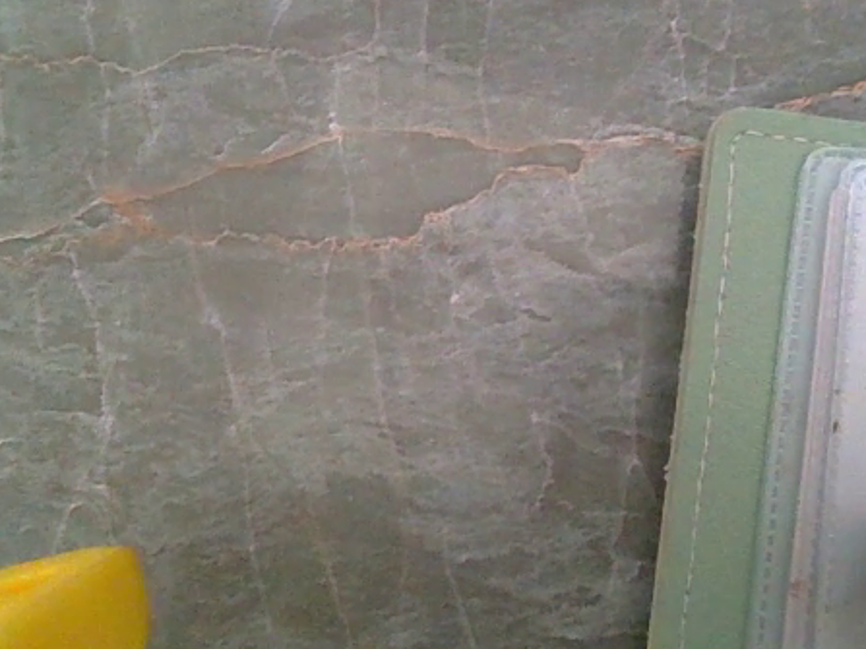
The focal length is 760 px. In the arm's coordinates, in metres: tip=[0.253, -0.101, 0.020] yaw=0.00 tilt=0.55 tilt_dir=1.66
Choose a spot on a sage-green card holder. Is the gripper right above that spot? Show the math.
Sage-green card holder: at (729, 516)
Spot straight below the gripper: (521, 541)
Error right in the picture ≈ 0.028 m
Error up in the picture ≈ 0.004 m
Picture right, in the arm's axes = (cos(yaw), sin(yaw)) = (cos(0.00), sin(0.00)) = (1.000, 0.000)
Picture up, in the arm's axes = (-sin(yaw), cos(yaw)) = (0.000, 1.000)
Move = error right × picture right + error up × picture up = 0.028 × (1.000, 0.000) + 0.004 × (0.000, 1.000) = (0.028, 0.004) m
New position = tip + move = (0.253, -0.101) + (0.028, 0.004) = (0.281, -0.097) m
Length of the move = √(0.028² + 0.004²) = 0.028 m
Lined up (within 0.02 m)? 0.028 ≥ 0.02, so no
